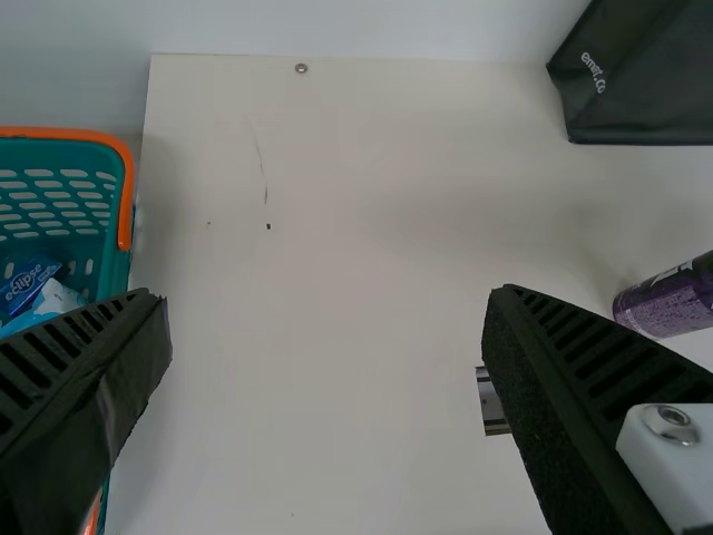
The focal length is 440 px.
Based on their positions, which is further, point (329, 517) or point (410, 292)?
point (410, 292)

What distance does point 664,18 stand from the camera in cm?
39.1

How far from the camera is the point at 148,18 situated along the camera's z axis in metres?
0.452

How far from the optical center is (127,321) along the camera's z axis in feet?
0.323

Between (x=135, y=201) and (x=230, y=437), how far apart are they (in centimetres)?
23.9

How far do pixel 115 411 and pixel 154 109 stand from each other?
0.458m

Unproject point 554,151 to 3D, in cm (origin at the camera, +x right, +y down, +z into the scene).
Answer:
(23.2, -12.9, 50.8)

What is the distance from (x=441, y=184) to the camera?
0.473 metres

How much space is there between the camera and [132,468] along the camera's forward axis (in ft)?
1.121

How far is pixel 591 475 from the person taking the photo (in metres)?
0.064

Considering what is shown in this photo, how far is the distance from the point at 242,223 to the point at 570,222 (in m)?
0.350

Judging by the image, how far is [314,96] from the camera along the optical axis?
19.52 inches

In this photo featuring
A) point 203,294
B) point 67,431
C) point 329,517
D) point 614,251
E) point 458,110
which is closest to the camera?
point 67,431

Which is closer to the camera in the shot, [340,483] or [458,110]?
[340,483]

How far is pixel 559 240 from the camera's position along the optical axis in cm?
46.4

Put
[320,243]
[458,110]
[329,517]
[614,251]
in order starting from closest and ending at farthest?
[329,517]
[320,243]
[614,251]
[458,110]

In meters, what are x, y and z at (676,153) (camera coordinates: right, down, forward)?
(0.394, -0.132, 0.530)

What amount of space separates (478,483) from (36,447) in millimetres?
374

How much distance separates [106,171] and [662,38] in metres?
0.543

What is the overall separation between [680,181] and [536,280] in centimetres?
24.3

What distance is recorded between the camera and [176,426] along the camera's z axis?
35.7 cm

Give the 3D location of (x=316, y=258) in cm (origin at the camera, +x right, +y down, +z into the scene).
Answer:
(-3.9, -0.3, 42.6)

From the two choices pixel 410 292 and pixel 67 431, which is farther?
pixel 410 292
